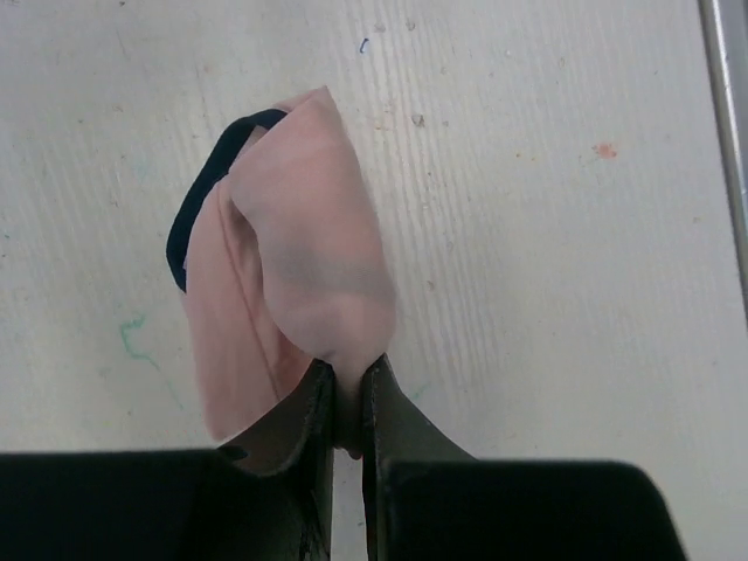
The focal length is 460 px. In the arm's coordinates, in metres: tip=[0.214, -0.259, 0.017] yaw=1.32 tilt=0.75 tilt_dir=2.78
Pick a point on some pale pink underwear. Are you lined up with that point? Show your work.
Pale pink underwear: pixel (286, 234)
Where the gripper would land, going straight down: (356, 359)
Offset right in the picture: about -0.021 m
Offset up in the picture: about 0.040 m
Picture right, in the arm's axes = (cos(yaw), sin(yaw)) = (cos(1.32), sin(1.32)) = (0.248, 0.969)
Picture up, in the arm's axes = (-sin(yaw), cos(yaw)) = (-0.969, 0.248)
Move = offset right * picture right + offset up * picture up = -0.021 * (0.248, 0.969) + 0.040 * (-0.969, 0.248) = (-0.044, -0.010) m
Goal = tip + move = (0.214, -0.259) + (-0.044, -0.010) = (0.170, -0.269) m
Distance to move = sqrt((-0.044)^2 + (-0.010)^2) = 0.045 m
Lined up (within 0.02 m)? 0.045 >= 0.02, so no
